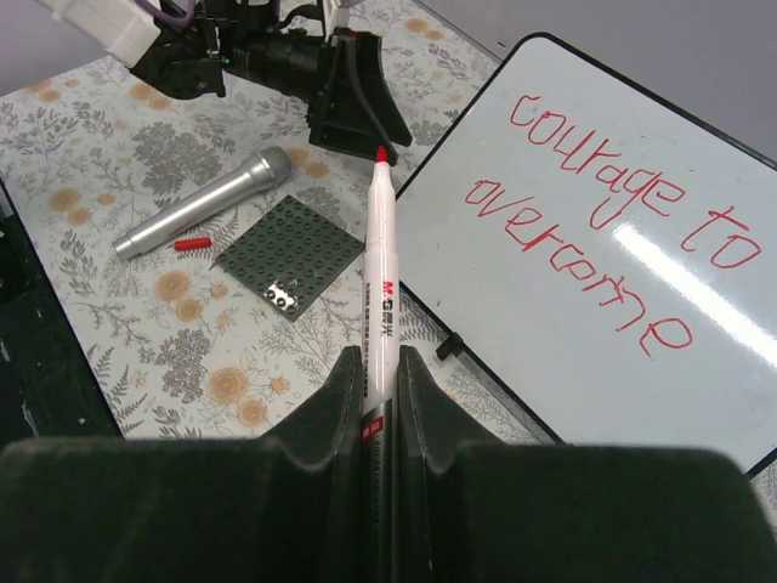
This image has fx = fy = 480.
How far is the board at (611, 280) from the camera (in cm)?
43.2
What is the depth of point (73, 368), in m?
0.509
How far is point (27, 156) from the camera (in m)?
0.654
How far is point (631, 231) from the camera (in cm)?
43.4
